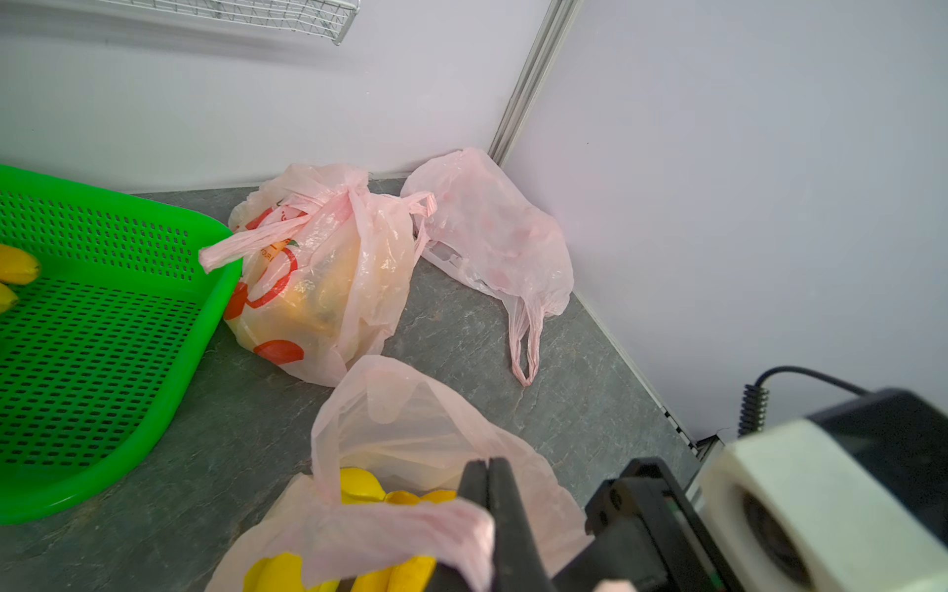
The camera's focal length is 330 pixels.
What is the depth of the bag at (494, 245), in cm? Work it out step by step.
Actual size ≈ 35.6 cm
Edge pixels: (429, 160), (549, 316)
Apparent size = √((549 − 429)² + (316 − 160)²) = 197 px
Depth = focal length × actual size / apparent size = 330 × 35.6 / 197 = 59.6 cm
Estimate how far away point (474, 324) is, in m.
0.541
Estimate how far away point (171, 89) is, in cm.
41.8
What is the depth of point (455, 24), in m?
0.557
